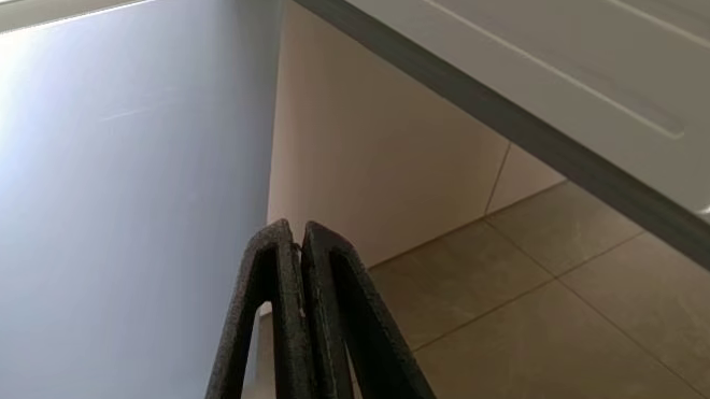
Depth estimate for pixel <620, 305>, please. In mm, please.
It's roughly 1573 millimeters from the lens.
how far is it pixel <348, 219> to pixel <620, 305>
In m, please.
About 0.660 meters, straight-line.
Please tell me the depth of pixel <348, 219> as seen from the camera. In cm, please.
Depth: 128.7 centimeters.
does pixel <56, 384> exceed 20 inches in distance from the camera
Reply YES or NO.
YES
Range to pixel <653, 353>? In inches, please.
Roughly 58.6 inches from the viewpoint.
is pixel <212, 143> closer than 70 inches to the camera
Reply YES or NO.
YES
